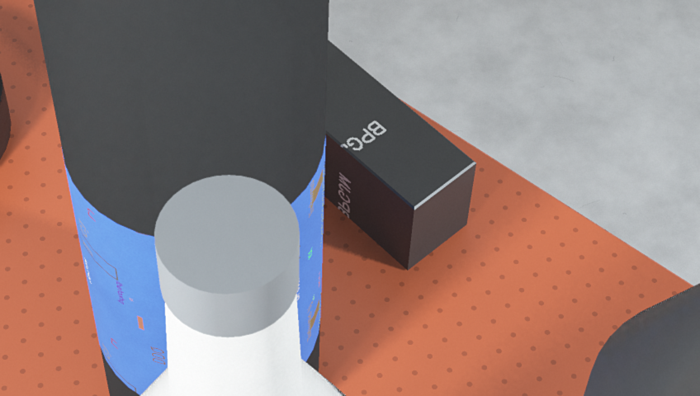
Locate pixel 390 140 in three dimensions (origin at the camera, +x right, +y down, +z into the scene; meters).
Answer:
(0.017, -0.024, 0.664)

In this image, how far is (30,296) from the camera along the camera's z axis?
66.8 cm

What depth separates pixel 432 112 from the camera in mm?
1616

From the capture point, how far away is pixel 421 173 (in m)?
0.654

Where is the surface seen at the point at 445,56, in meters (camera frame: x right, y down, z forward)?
(0.101, -0.150, 1.661)

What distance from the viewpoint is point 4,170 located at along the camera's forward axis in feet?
2.319

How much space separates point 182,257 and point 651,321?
154 millimetres

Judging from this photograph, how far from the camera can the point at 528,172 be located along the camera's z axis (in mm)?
1573

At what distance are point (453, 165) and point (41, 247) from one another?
183mm

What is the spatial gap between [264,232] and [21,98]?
43.2cm

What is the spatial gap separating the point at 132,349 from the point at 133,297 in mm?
39

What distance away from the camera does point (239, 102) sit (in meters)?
0.451

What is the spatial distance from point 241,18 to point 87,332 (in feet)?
0.854

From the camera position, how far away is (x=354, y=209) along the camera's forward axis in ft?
2.252

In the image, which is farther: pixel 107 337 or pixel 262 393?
pixel 107 337

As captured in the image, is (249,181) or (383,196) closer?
(249,181)

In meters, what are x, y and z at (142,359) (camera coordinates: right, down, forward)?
(-0.076, 0.059, 0.571)

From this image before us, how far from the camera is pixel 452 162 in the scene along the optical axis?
658mm

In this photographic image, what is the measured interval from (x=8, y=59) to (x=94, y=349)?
16.8cm

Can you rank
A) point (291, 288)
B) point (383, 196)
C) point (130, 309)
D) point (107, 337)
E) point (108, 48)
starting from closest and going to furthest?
point (291, 288) < point (108, 48) < point (130, 309) < point (107, 337) < point (383, 196)

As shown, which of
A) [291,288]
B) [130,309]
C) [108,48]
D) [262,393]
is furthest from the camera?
[130,309]

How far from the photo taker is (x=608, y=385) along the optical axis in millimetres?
426
